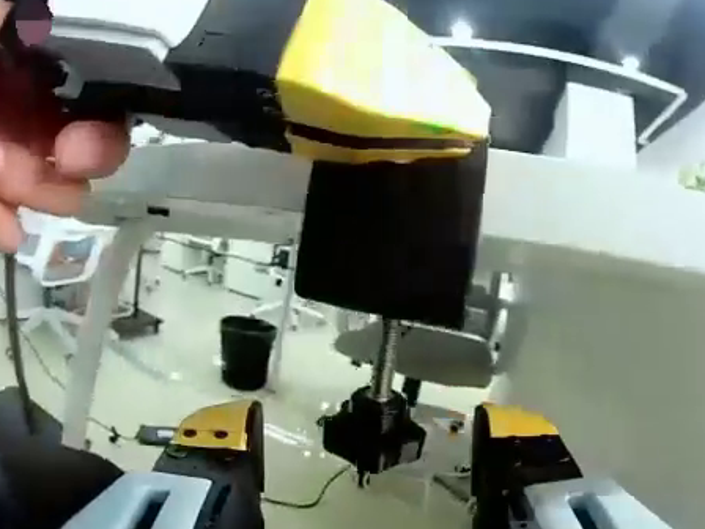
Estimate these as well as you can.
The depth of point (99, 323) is 20 inches.
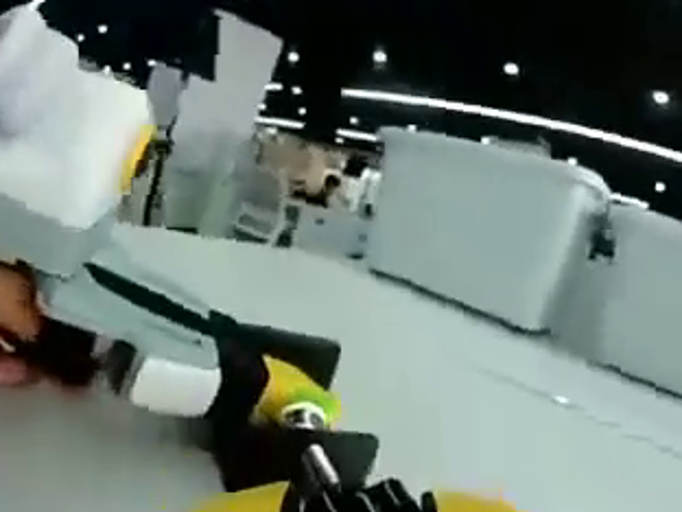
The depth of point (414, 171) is 32 inches.
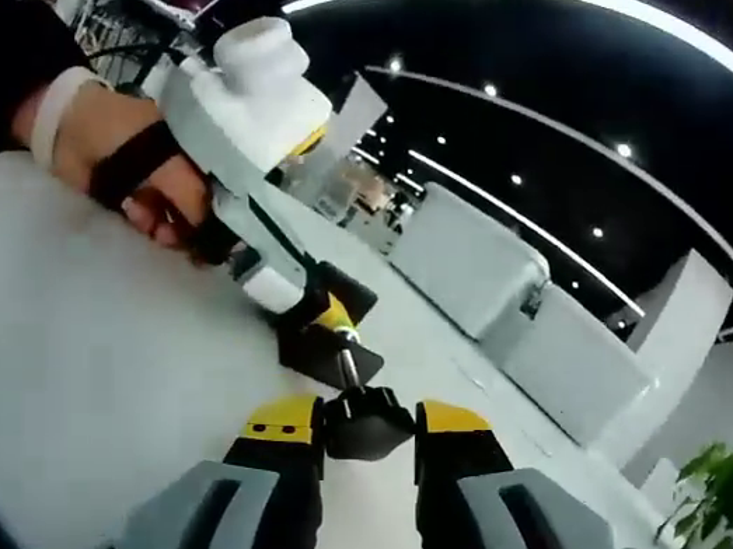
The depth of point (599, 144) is 76 inches.
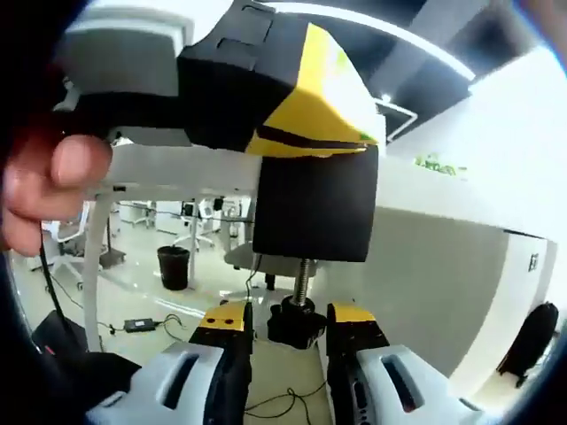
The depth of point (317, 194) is 3 inches.
